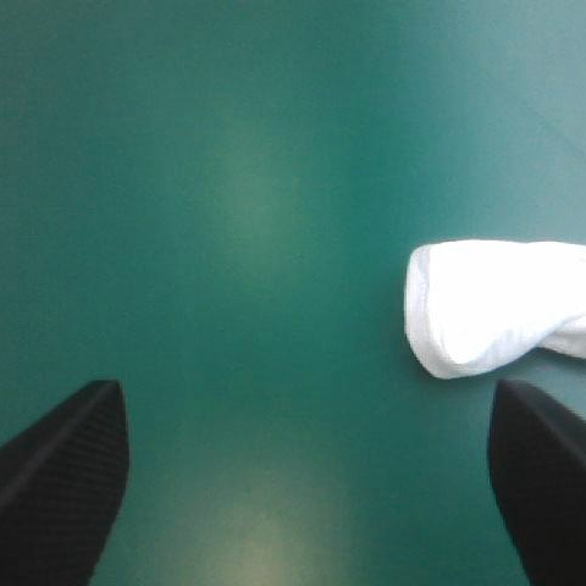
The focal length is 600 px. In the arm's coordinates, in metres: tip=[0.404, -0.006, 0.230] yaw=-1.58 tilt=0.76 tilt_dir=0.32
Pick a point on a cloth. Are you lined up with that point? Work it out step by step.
Cloth: pixel (486, 299)
Spot straight below the gripper: (421, 450)
Error right in the picture ≈ 0.036 m
Error up in the picture ≈ 0.053 m
Picture right, in the arm's axes = (cos(yaw), sin(yaw)) = (cos(-1.58), sin(-1.58)) = (-0.009, -1.000)
Picture up, in the arm's axes = (-sin(yaw), cos(yaw)) = (1.000, -0.009)
Move = error right · picture right + error up · picture up = 0.036 · (-0.009, -1.000) + 0.053 · (1.000, -0.009) = (0.053, -0.036) m
Goal = tip + move = (0.404, -0.006) + (0.053, -0.036) = (0.457, -0.042) m
Length of the move = √(0.053² + (-0.036)²) = 0.064 m
Lined up (within 0.02 m)? 0.064 ≥ 0.02, so no
